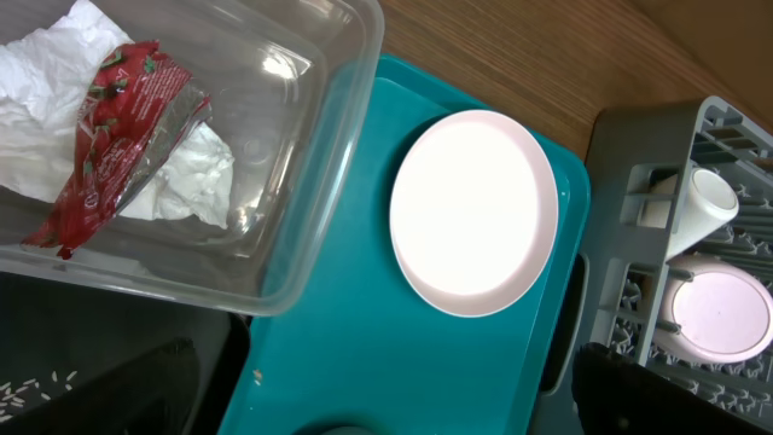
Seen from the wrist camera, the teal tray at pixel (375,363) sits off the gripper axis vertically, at 19.5 cm down.
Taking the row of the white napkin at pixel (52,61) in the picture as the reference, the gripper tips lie below it.
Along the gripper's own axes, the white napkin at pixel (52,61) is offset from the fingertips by 18.7 cm to the left, 5.6 cm up and 16.2 cm forward.
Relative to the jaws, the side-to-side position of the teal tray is 1.2 cm to the left.
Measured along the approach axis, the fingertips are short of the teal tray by 18.5 cm.
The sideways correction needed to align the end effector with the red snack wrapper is 13.3 cm to the left.
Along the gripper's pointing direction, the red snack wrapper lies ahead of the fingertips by 14.6 cm.
